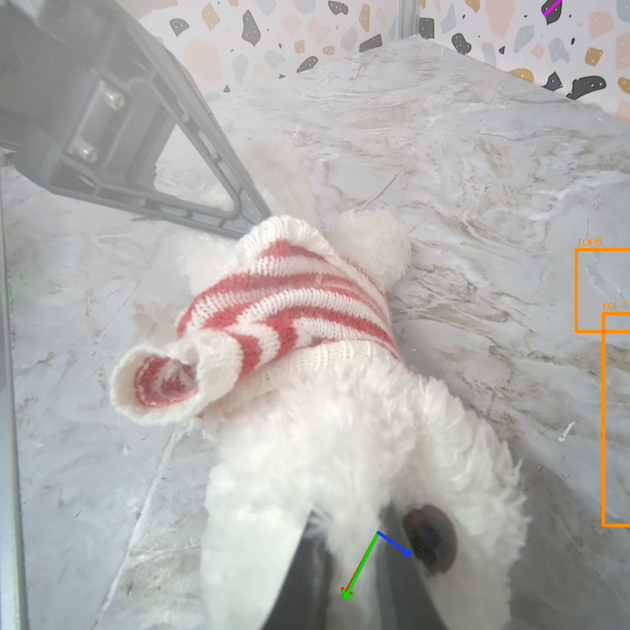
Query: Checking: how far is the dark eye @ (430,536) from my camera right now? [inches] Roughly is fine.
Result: 4 in.
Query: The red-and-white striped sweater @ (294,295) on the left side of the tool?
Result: Yes.
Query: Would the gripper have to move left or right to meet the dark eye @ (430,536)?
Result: Right.
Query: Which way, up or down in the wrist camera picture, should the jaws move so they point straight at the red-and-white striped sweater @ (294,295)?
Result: Up.
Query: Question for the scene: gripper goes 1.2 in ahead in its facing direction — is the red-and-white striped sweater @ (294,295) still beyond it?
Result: Yes.
